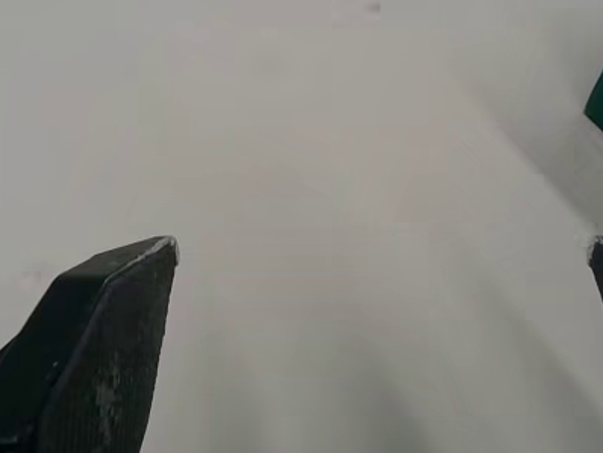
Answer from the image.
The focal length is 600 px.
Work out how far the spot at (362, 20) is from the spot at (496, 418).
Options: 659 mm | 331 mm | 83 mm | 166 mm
166 mm
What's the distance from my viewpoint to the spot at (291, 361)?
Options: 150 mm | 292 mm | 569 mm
150 mm
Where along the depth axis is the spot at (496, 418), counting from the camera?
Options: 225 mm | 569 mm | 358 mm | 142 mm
142 mm
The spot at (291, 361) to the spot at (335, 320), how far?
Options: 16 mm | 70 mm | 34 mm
16 mm
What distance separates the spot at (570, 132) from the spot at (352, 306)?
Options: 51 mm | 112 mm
112 mm
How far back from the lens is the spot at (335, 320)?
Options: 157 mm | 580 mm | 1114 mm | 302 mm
157 mm
